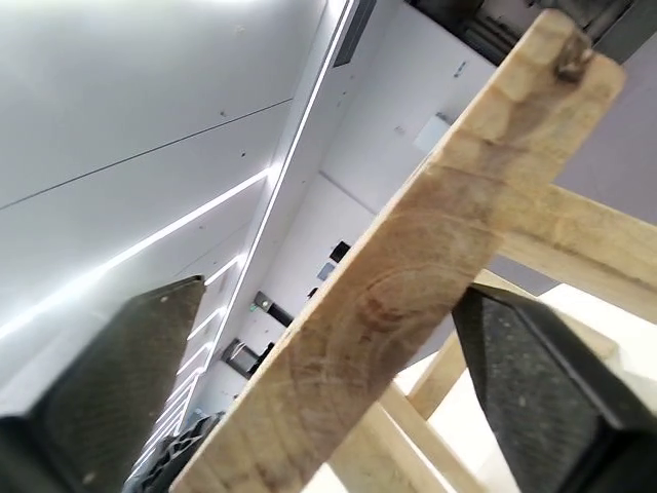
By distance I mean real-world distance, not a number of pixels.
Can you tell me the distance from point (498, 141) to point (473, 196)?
0.01 m

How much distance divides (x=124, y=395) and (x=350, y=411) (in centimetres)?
5.1

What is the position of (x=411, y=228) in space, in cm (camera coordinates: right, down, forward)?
(2.1, -0.9, 7.7)

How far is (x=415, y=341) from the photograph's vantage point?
79 millimetres

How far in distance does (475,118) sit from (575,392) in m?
0.06

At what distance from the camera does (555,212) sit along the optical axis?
96mm

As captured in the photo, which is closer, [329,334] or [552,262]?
[329,334]

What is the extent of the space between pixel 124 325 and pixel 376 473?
12.6cm

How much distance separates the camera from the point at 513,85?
0.07 meters

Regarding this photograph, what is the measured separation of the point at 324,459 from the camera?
8.0 centimetres

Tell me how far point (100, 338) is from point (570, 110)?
0.12 metres

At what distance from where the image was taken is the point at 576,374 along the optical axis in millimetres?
53

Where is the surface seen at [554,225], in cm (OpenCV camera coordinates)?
(7.0, -1.2, 9.6)

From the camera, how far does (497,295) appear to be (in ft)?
0.24

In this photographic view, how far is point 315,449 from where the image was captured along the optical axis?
80 mm

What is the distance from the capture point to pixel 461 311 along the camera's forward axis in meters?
0.09

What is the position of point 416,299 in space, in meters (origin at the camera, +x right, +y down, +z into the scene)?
(0.022, 0.009, 0.078)

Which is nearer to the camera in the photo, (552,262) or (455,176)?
(455,176)

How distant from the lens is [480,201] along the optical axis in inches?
3.03

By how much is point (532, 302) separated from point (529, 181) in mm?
30
